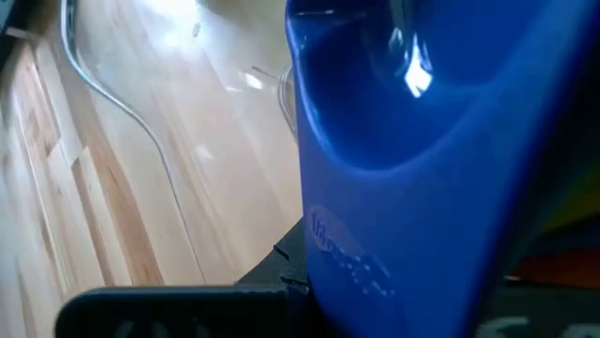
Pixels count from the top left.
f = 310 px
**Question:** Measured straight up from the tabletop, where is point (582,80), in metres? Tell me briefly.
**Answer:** It's 0.118 m up.

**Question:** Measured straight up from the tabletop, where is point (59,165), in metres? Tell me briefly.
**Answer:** Its height is 0.000 m.

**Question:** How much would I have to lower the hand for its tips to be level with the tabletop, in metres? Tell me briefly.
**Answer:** The tips are 0.055 m up.

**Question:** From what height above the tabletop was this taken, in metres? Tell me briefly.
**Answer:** The camera is at 0.155 m.

